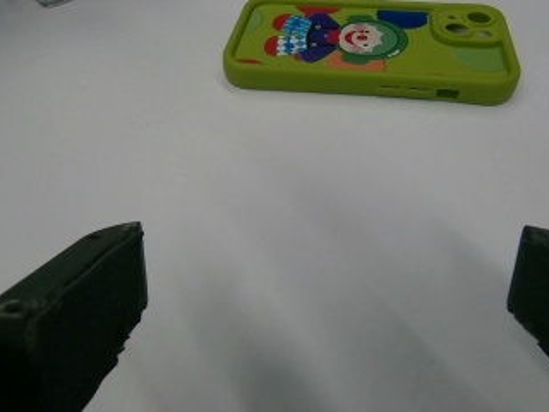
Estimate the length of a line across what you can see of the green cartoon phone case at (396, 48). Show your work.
True span ≈ 14.8 cm
Opposite edges: (231, 37), (516, 56)
Span in the image = sqrt((516 - 231)^2 + (56 - 37)^2) = 286 px
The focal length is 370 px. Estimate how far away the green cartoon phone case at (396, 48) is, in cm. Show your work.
Distance = focal length * true span / span in the image = 370 * 14.8 / 286 = 19.1 cm
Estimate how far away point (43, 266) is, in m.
0.067
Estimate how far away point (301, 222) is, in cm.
15.2
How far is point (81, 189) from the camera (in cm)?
16.9
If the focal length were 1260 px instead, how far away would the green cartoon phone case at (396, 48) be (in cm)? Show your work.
Distance = focal length * true span / span in the image = 1260 * 14.8 / 286 = 65.2 cm
